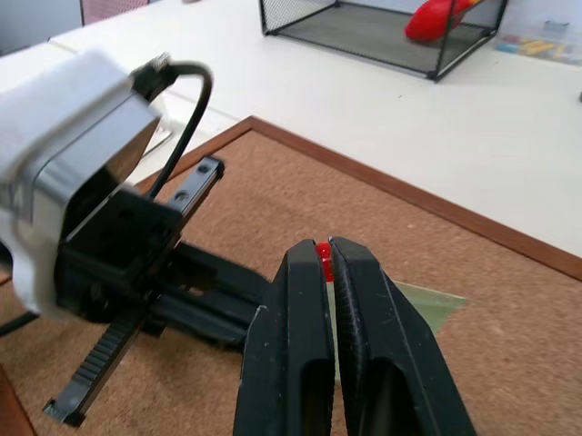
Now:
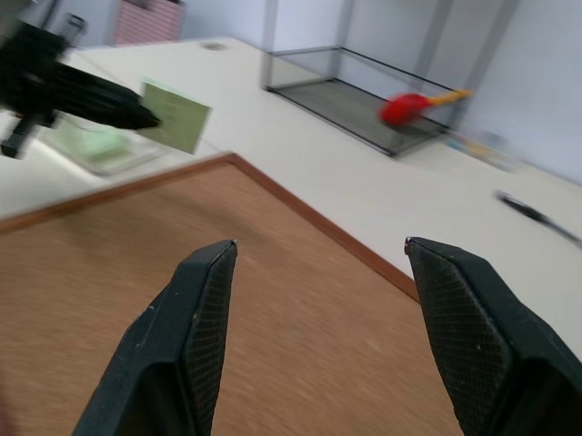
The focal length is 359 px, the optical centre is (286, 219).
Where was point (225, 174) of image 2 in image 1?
[249, 144]
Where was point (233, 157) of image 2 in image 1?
[252, 122]
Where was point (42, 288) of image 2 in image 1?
[76, 337]
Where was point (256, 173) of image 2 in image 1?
[286, 135]
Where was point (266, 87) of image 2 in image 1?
[265, 31]
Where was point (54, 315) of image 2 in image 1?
hidden
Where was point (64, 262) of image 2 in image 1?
hidden
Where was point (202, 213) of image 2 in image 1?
[236, 199]
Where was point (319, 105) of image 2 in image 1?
[332, 38]
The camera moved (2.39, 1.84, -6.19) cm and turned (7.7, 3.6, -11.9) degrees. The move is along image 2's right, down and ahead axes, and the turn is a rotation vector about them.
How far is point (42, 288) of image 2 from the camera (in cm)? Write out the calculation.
In image 1: (76, 337)
Lens distortion: small
Without the rotation = (76, 337) rotated by (-7.7, -3.6, 11.9) degrees = (6, 346)
Disparity in y = 346 - 288 = 58 px
Pixels from centre = 346 - 219 = 127 px
Depth = (focal length × move down - pixels from centre × move ahead) / disparity = (359 × 1.84 - 127 × (-6.19)) / 58 = (660.56 - (-786.13)) / 58 = 1446.69 / 58 = 24.9 cm
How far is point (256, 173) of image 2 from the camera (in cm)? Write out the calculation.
In image 1: (286, 135)
Lens distortion: small
Without the rotation = (286, 135) rotated by (-7.7, -3.6, 11.9) degrees = (276, 184)
Disparity in x = 276 - 256 = 20 px
Pixels from centre = 276 - 286 = -10 px
Depth = (focal length × move right - pixels from centre × move ahead) / disparity = (359 × 2.39 - (-10) × (-6.19)) / 20 = (858.01 - 61.9) / 20 = 796.11 / 20 = 39.8 cm
